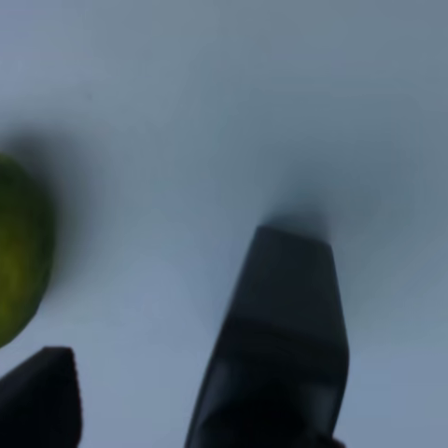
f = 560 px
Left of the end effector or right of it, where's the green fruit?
left
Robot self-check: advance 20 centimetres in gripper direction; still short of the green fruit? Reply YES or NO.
NO
